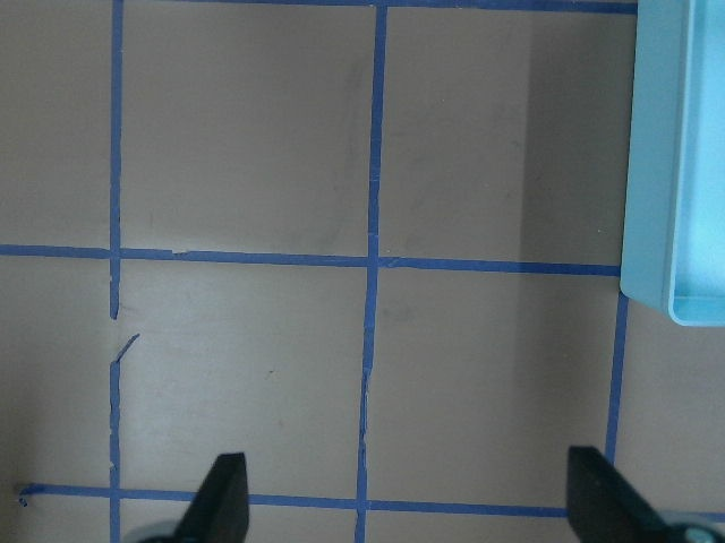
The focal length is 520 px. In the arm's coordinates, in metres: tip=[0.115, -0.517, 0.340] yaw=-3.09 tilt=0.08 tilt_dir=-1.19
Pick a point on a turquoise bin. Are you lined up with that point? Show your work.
Turquoise bin: at (673, 253)
Where the gripper would land: (388, 324)
Error right in the image ≈ 0.216 m
Error up in the image ≈ 0.064 m
Image right, in the arm's axes = (cos(yaw), sin(yaw)) = (cos(-3.09), sin(-3.09)) = (-0.999, -0.052)
Image up, in the arm's axes = (-sin(yaw), cos(yaw)) = (0.052, -0.999)
Move = error right × image right + error up × image up = 0.216 × (-0.999, -0.052) + 0.064 × (0.052, -0.999) = (-0.212, -0.075) m
Goal = tip + move = (0.115, -0.517) + (-0.212, -0.075) = (-0.097, -0.592) m
Length of the move = √((-0.212)² + (-0.075)²) = 0.225 m
Lined up (within 0.02 m)? 0.225 ≥ 0.02, so no
